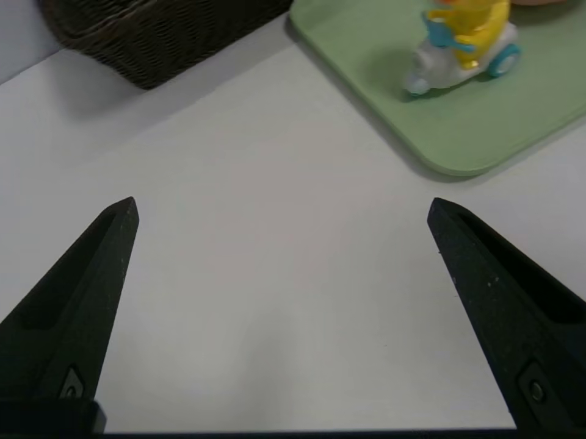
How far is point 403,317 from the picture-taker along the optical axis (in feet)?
0.875

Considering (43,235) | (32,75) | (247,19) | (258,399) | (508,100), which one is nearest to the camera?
(258,399)

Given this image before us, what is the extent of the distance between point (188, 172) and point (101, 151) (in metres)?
0.110

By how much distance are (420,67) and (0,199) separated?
0.423 meters

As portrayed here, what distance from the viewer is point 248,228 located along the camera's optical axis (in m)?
0.317

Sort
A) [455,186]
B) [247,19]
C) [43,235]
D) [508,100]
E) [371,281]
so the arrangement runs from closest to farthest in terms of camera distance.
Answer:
[371,281]
[455,186]
[508,100]
[43,235]
[247,19]

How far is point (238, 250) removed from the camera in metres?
0.310

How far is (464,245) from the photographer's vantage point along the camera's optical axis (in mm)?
107

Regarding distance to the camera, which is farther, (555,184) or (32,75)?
(32,75)

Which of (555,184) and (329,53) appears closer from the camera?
(555,184)

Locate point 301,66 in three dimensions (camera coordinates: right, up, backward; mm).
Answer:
(7, 148, -384)

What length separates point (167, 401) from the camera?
268mm

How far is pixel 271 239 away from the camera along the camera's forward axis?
1.012 feet

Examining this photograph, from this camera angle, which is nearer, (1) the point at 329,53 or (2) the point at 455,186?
(2) the point at 455,186

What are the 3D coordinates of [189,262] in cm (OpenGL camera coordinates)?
(-8.4, -3.5, -31.3)

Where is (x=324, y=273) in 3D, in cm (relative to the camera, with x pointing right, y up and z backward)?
(2.2, -3.9, -28.9)

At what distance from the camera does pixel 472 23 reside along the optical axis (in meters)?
0.281

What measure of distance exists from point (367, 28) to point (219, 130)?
0.172 meters

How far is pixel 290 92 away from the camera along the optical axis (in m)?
0.371

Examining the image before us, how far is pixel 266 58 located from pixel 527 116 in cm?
23.6

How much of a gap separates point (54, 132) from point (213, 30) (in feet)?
0.684

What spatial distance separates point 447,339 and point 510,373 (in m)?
0.179

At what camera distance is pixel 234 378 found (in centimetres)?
26.7
